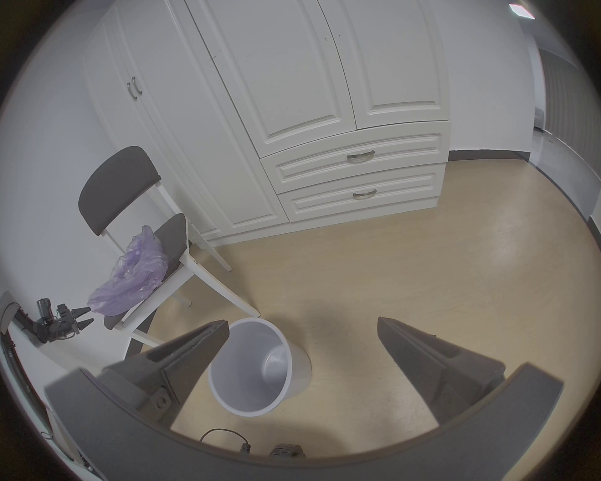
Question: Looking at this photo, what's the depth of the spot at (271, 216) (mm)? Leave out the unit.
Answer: 854

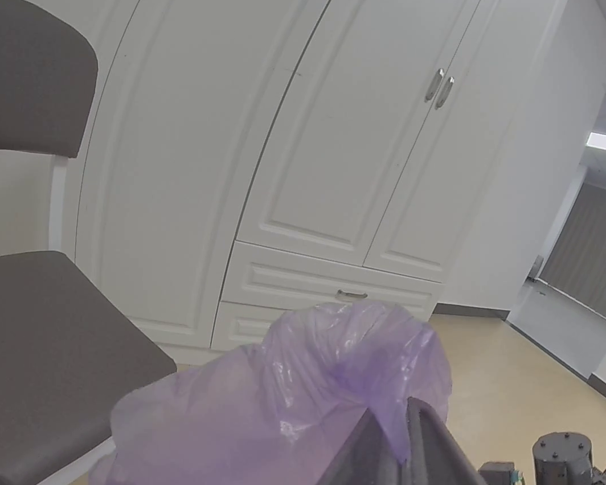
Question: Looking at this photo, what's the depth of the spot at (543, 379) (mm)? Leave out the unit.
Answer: 1330

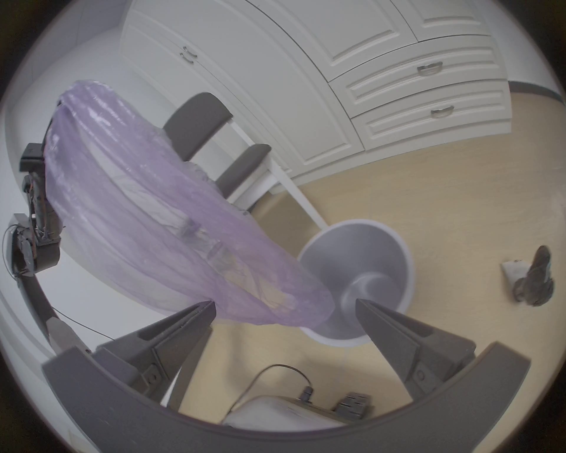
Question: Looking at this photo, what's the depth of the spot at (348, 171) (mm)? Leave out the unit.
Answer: 794

